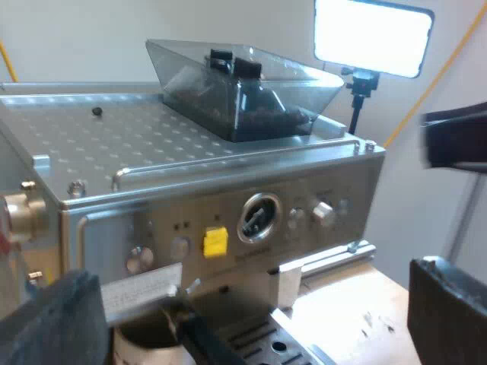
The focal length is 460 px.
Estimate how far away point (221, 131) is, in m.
0.42
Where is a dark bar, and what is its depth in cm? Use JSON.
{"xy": [205, 342], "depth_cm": 35.1}
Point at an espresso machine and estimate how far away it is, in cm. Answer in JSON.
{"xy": [228, 228], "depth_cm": 34.9}
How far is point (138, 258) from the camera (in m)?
0.31
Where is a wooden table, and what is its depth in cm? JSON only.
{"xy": [358, 304], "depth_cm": 75.2}
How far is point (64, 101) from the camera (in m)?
0.43
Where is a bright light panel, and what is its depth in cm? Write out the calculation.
Position in the image: (373, 34)
Edge pixels: (314, 24), (426, 45)
Apparent span = √((426 - 314)² + (45 - 24)²) = 114 px
Actual span ≈ 25.9 cm
Distance from the camera = focal length × actual span / apparent span = 460 × 25.9 / 114 = 104.5 cm
